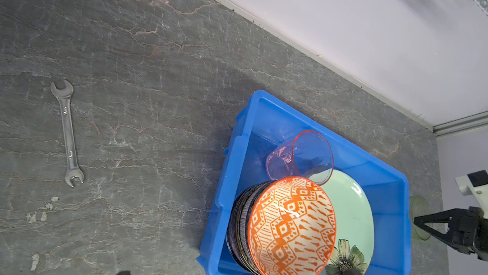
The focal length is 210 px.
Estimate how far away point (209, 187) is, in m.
0.349
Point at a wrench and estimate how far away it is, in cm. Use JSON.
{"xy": [68, 135], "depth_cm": 28.1}
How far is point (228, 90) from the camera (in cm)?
39.7
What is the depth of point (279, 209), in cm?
29.3
